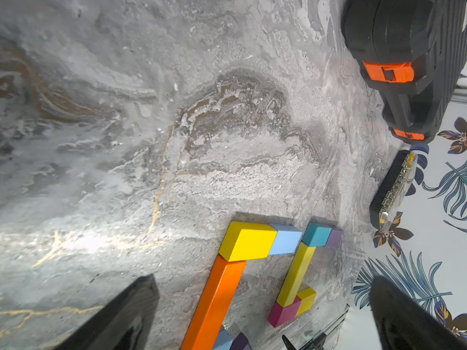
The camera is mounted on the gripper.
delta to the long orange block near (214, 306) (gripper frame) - left: 4.4 cm, down: 11.4 cm, forward: 6.6 cm
